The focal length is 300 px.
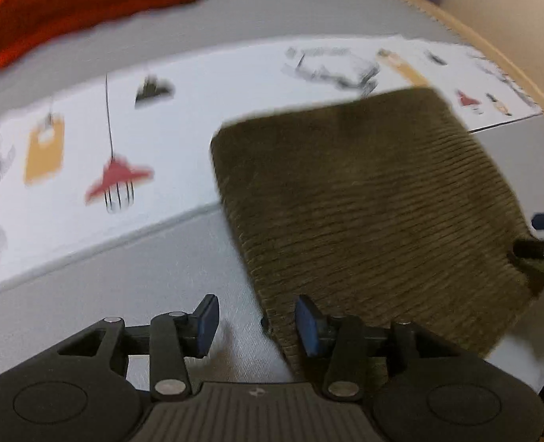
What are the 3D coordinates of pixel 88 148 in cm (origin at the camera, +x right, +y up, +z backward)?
(-22.1, 9.0, -30.2)

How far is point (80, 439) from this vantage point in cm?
3.5

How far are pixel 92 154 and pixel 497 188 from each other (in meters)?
0.458

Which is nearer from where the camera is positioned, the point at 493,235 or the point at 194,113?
the point at 493,235

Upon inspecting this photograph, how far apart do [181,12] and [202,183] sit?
54.5cm

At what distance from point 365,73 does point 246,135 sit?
0.344m

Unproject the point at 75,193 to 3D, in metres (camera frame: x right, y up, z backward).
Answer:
(-0.211, 0.032, -0.267)

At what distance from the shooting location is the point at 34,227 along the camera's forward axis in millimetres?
240

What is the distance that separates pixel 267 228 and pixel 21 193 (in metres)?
0.306

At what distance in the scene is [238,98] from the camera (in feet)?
1.211

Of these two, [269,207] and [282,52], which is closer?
[269,207]

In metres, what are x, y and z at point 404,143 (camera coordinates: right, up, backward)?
(0.129, 0.075, -0.260)

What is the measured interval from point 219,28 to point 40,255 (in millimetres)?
514

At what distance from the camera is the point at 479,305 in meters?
0.179

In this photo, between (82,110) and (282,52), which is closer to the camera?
(82,110)

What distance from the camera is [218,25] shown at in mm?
506

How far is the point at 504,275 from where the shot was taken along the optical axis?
19.4 centimetres

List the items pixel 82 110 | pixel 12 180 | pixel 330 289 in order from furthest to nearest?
pixel 82 110, pixel 12 180, pixel 330 289

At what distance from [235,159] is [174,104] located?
204 mm

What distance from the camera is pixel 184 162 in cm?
30.1

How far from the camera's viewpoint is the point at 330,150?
0.233m

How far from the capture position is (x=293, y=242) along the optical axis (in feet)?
0.624

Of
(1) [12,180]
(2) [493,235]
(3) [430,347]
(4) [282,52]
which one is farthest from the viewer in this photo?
(4) [282,52]
